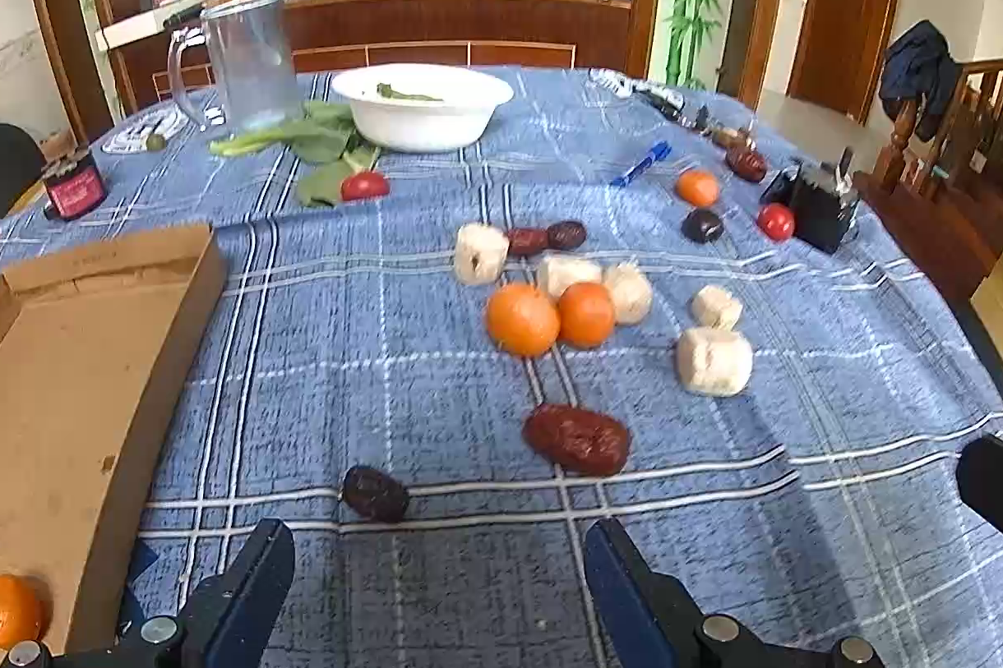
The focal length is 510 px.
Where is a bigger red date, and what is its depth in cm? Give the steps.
Location: (576, 440)
Edge pixels: (523, 426), (629, 455)
Span in the image = √((629 − 523)² + (455 − 426)²) = 110 px
Real span ≈ 4.5 cm
Distance from the camera = focal length × real span / span in the image = 510 × 4.5 / 110 = 20.9 cm
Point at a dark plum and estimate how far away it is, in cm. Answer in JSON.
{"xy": [702, 225], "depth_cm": 30.0}
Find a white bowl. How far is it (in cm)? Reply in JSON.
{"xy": [422, 106], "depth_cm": 32.9}
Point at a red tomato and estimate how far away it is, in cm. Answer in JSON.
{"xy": [774, 221], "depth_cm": 30.4}
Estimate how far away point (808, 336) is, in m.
0.25
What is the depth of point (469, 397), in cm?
23.2
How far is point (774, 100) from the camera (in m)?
2.86
